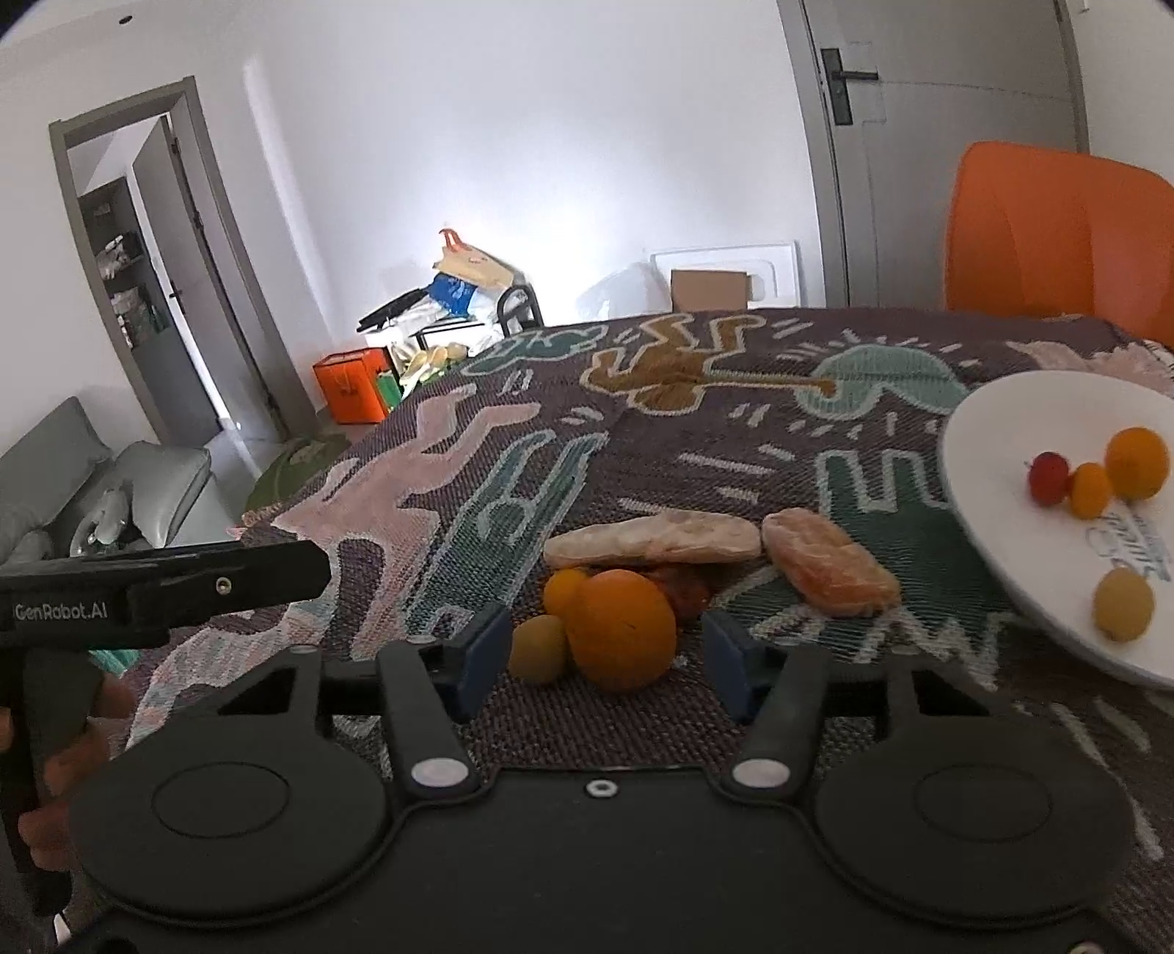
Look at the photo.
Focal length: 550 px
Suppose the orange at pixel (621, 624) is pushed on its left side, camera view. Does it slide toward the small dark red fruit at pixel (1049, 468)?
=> yes
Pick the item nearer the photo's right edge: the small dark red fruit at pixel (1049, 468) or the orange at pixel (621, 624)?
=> the small dark red fruit
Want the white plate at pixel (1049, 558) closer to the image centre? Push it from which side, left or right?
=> right
